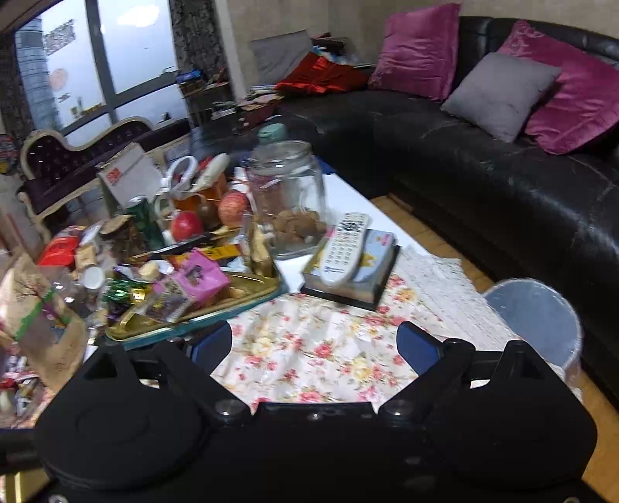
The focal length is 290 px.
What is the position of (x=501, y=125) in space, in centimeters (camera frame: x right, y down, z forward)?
(54.5, -37.9, 65.9)

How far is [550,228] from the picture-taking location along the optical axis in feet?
1.496

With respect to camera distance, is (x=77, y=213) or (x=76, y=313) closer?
(x=76, y=313)

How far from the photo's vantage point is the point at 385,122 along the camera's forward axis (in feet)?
3.179

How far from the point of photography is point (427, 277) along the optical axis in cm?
41.3

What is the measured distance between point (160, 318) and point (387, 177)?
106.7cm

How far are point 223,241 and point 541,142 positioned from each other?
90.3 cm

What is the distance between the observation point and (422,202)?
3.334 ft

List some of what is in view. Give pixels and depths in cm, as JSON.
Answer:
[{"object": "pale round bin", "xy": [538, 317], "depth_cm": 40.2}]

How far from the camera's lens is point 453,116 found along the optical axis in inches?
34.28

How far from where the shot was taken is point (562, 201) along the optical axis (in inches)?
16.84

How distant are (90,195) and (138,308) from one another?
108.15 inches

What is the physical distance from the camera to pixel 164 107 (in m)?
1.947

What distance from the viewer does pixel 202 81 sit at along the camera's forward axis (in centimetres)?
152.7

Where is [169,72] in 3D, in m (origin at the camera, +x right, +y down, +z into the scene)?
(-1.204, -1.486, 1.788)

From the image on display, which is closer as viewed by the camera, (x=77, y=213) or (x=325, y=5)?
(x=325, y=5)

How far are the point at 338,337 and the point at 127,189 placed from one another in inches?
23.28

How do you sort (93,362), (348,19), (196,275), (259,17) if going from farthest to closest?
1. (348,19)
2. (259,17)
3. (196,275)
4. (93,362)
